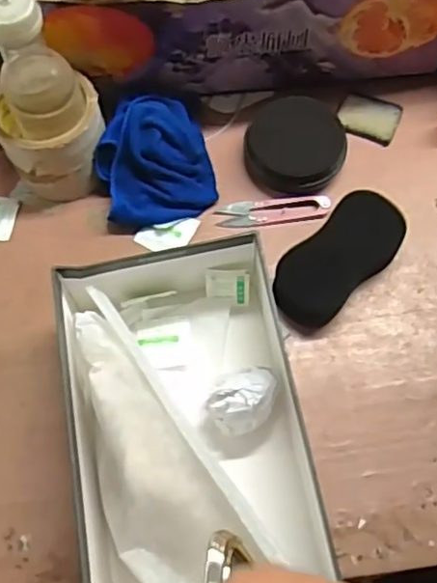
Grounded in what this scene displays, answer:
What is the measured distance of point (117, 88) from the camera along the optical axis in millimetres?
593

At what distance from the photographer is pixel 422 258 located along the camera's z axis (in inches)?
21.77

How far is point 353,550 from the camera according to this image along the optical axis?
1.532 feet

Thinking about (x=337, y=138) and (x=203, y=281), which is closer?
(x=203, y=281)

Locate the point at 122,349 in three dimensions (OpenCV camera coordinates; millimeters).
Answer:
(-67, 41, 446)

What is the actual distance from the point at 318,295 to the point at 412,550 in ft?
0.699

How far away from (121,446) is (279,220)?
0.838 ft

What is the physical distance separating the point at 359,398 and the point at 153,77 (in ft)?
1.129

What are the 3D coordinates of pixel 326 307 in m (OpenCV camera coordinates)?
(0.093, 0.014, 0.537)

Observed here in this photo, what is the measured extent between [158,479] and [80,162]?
0.282 meters

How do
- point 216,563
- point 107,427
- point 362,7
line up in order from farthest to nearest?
point 362,7 > point 107,427 > point 216,563

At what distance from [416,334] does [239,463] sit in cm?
18.6

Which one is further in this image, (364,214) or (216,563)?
(364,214)

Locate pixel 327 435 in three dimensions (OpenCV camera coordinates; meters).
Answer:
(0.088, 0.116, 0.502)

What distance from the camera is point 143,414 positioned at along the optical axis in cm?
43.2

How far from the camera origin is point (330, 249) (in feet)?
1.750

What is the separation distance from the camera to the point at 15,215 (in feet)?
1.925

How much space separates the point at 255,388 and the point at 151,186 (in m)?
0.215

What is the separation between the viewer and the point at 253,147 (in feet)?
1.863

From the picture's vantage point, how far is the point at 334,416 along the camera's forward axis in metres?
0.507

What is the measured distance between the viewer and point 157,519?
1.344 ft

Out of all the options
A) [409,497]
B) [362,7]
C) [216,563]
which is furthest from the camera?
[362,7]
